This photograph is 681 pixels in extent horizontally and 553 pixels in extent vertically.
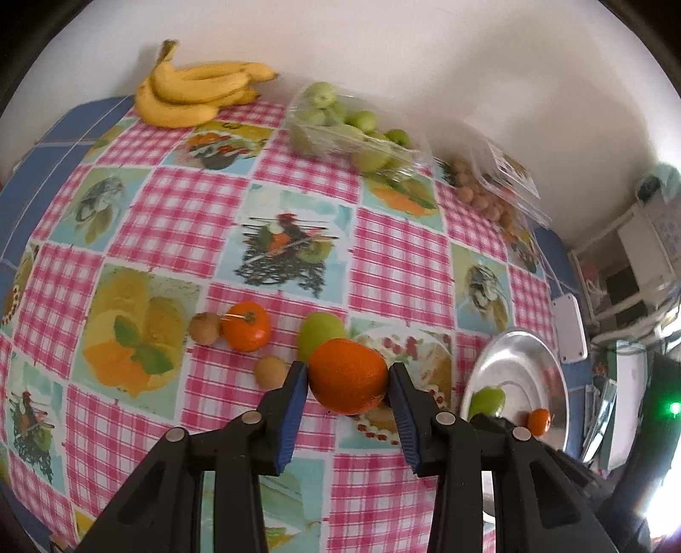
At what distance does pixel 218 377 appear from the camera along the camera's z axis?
0.177 metres

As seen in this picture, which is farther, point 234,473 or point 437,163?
point 437,163

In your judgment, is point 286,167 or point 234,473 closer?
point 234,473

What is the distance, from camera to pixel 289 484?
0.161 m

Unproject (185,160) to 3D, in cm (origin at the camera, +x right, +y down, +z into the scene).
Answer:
(-18.7, -16.3, 23.3)

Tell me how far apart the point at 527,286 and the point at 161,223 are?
0.494 metres

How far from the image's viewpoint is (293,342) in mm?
207

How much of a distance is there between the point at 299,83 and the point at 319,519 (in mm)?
536

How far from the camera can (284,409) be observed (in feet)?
0.260

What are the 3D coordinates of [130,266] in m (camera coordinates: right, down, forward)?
(-0.195, -0.030, 0.178)

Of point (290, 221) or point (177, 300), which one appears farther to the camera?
point (290, 221)

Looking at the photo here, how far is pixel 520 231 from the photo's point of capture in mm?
406

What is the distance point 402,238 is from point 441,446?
9.83 inches

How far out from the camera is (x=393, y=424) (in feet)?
0.677

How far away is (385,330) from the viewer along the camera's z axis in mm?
237

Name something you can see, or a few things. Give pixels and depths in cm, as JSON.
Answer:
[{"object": "stem", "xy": [250, 317], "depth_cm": 17.3}, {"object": "large orange", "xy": [347, 376], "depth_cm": 10.8}]

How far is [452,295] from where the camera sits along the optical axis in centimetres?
28.1

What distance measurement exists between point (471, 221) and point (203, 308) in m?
0.362
